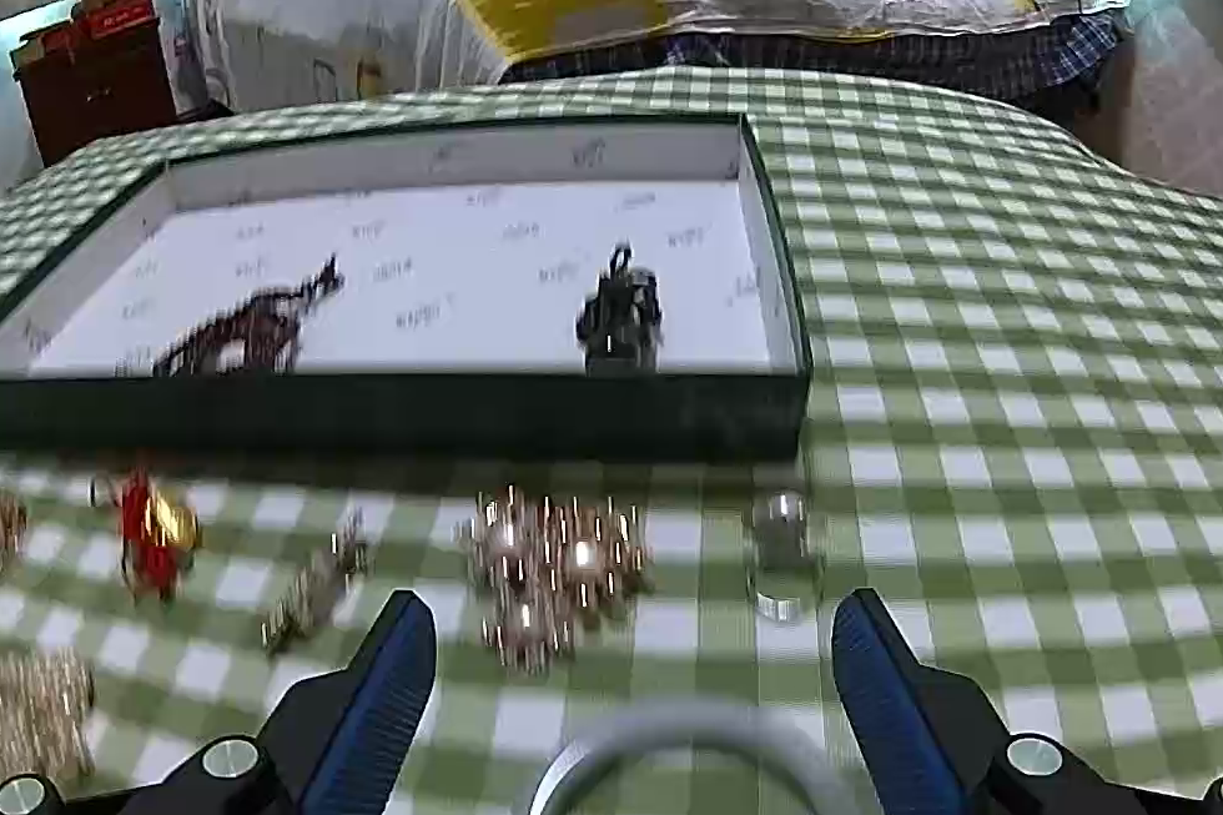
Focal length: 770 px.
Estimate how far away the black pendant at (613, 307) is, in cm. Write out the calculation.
True span ≈ 2.8 cm
Edge pixels: (583, 307), (660, 307)
Span in pixels = 660 − 583 = 77 px
Distance = focal length × true span ÷ span in pixels = 770 × 2.8 ÷ 77 = 28.0 cm
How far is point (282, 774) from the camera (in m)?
0.072
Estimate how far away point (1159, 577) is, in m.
0.180
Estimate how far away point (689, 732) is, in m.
0.157
